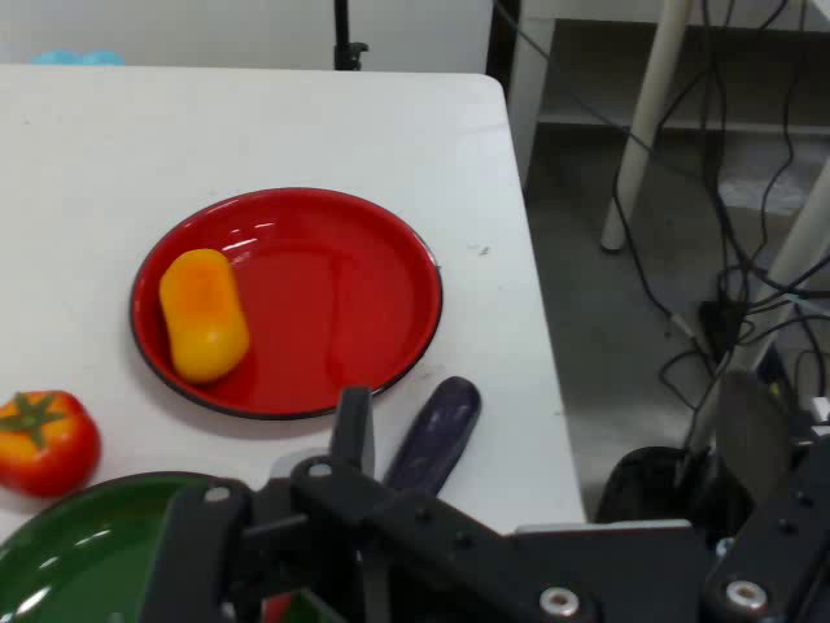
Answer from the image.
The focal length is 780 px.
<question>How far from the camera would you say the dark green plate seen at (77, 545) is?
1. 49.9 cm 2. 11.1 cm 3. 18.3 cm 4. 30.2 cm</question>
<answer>1.</answer>
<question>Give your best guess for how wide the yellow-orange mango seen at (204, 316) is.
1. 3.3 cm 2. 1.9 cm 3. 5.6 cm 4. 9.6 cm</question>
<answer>3.</answer>
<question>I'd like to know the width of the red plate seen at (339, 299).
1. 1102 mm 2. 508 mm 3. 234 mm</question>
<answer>3.</answer>
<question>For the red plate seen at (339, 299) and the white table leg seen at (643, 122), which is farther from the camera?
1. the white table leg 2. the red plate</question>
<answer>1.</answer>
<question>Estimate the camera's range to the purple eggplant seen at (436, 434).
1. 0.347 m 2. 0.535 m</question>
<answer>2.</answer>
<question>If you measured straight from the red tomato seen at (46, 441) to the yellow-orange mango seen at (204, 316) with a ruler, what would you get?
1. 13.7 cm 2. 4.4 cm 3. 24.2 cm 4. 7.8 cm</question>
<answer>1.</answer>
